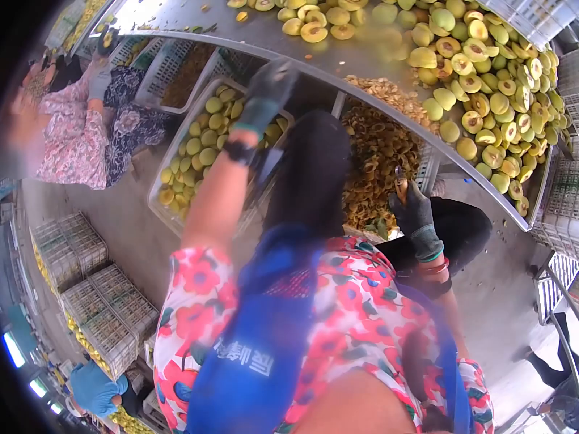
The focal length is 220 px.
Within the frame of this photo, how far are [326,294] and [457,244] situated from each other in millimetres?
396

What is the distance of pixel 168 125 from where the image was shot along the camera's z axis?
761 millimetres

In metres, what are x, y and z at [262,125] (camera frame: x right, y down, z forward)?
(-0.048, -0.145, 0.336)

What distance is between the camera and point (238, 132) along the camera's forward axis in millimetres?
323

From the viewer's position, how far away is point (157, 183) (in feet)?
2.375

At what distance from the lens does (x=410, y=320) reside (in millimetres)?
241

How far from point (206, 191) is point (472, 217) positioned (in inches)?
23.42

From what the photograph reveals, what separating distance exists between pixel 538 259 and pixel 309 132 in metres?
1.465

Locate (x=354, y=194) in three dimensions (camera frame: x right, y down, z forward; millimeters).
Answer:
(219, -76, 730)

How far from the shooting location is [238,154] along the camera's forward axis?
0.329 meters

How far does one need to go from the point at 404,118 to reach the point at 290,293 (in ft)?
1.342

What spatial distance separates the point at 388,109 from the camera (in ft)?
1.283

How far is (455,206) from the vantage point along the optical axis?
19.18 inches

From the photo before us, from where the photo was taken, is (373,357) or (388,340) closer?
(373,357)

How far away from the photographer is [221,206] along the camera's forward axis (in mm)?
333

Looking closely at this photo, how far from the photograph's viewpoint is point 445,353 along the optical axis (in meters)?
0.188

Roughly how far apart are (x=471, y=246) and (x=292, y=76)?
52.0cm

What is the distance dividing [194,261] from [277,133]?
47.8cm

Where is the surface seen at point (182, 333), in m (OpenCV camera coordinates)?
(-0.098, 0.099, 0.160)
